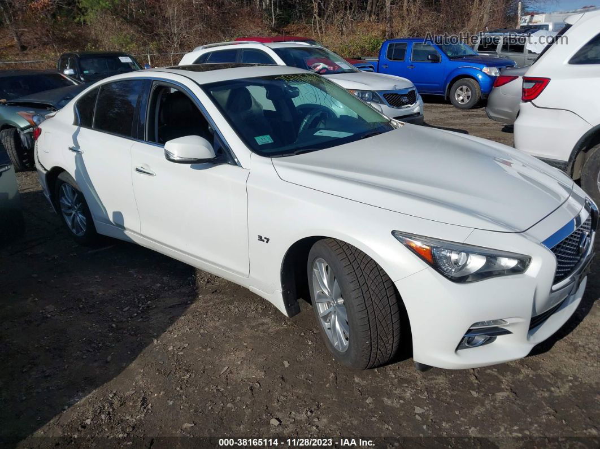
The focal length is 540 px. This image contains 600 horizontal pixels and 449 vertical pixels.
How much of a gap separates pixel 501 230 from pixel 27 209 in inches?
234

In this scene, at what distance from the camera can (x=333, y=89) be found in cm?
448

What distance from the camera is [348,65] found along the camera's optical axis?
33.8 feet

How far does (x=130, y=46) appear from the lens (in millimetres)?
25062

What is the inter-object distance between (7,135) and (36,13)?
21420 millimetres

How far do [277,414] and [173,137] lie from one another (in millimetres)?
2269

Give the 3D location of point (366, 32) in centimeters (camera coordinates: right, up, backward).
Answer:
(324, 937, -2623)

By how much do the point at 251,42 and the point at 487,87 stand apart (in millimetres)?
5972

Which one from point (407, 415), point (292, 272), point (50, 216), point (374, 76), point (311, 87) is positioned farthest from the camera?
point (374, 76)

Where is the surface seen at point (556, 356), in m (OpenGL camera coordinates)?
(1.52, -0.78, -3.19)

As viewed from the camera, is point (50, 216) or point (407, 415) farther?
point (50, 216)

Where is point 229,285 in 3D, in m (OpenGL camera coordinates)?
(-0.57, -0.49, -4.34)

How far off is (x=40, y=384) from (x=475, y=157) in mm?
3070

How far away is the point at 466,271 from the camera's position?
8.43 feet

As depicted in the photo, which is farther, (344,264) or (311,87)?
(311,87)

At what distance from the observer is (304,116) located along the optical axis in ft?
12.9

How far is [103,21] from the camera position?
83.9 feet

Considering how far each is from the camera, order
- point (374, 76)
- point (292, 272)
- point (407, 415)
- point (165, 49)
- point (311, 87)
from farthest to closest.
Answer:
point (165, 49)
point (374, 76)
point (311, 87)
point (292, 272)
point (407, 415)

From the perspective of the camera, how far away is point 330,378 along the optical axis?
3125 mm

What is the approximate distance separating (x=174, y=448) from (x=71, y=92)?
24.5 ft

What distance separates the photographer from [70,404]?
3055 millimetres

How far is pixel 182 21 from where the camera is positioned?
84.4 feet

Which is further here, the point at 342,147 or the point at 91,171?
the point at 91,171
